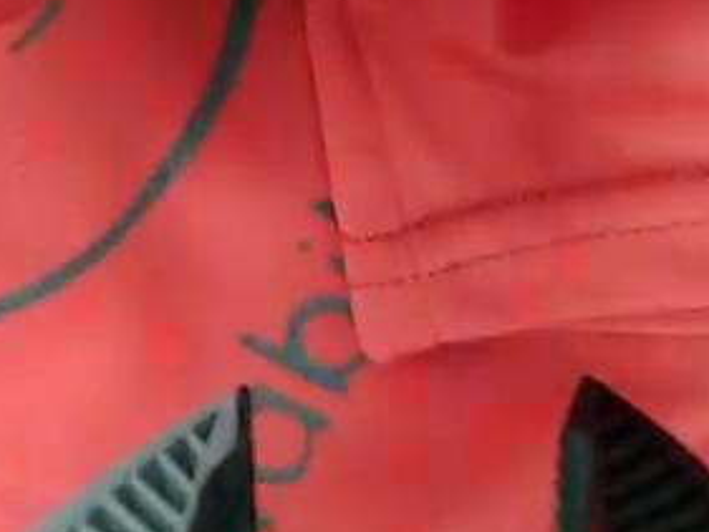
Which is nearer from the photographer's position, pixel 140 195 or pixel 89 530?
pixel 89 530

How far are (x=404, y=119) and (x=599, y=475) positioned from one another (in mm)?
60

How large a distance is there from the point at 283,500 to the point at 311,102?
0.064 meters

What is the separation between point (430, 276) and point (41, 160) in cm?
5.7

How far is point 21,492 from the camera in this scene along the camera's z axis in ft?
0.583

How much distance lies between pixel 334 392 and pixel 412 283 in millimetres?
25

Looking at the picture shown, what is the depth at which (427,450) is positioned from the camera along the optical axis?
177mm

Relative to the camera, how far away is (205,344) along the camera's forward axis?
0.562 ft

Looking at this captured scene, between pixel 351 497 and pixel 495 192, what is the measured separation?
58mm

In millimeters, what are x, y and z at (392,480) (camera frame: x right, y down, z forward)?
(6, 34, 179)

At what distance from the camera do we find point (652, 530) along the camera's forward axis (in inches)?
4.02

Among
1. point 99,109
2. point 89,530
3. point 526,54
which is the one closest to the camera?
point 89,530

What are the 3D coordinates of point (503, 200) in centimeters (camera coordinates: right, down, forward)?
(2.0, -0.9, 15.0)

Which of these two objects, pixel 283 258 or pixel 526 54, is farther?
pixel 283 258

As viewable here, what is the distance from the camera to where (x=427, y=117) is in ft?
0.492

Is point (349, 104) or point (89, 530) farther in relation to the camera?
point (349, 104)

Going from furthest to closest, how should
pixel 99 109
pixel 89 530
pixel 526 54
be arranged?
pixel 99 109, pixel 526 54, pixel 89 530

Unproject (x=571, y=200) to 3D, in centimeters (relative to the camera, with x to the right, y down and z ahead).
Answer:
(2.8, -0.8, 14.6)

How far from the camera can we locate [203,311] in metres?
0.170

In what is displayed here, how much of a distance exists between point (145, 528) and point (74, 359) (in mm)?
70

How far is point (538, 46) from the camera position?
0.444ft

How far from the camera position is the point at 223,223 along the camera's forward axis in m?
0.166

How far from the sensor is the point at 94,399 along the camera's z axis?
173 mm
